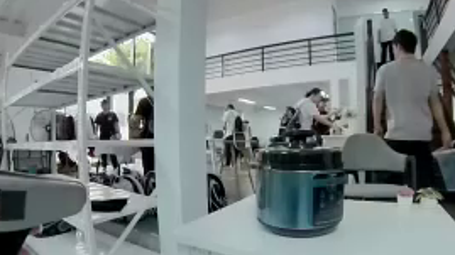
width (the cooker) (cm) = 23
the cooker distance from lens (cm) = 61
